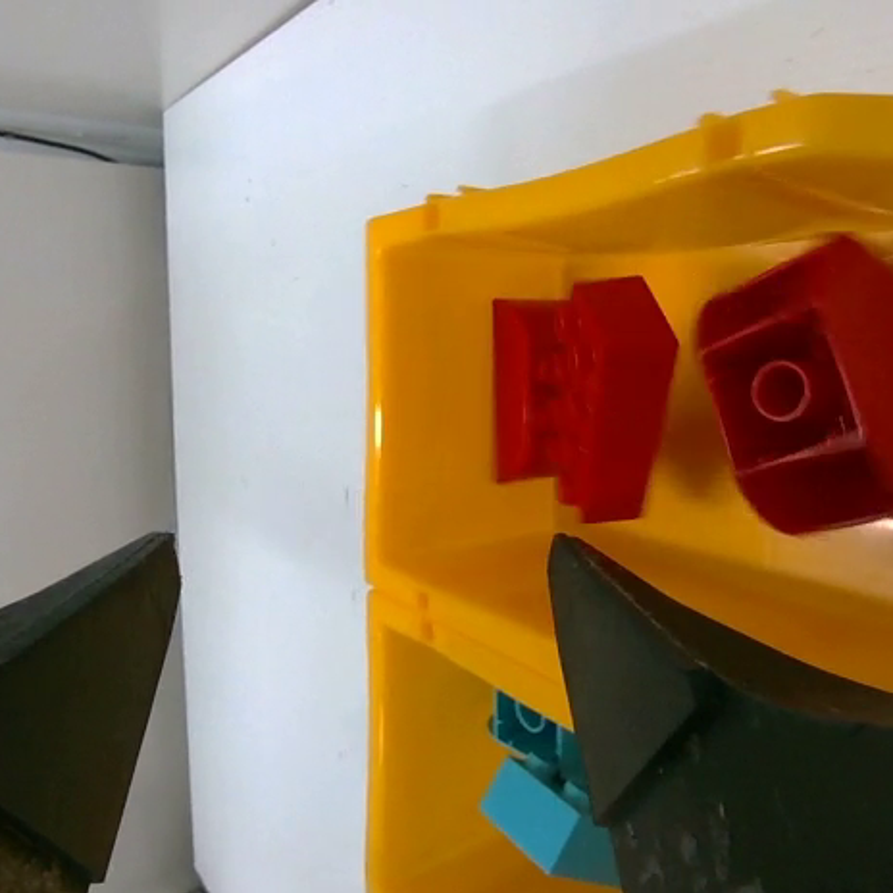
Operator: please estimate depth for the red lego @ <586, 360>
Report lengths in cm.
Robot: 21.7 cm
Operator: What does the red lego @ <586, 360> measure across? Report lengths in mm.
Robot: 52 mm
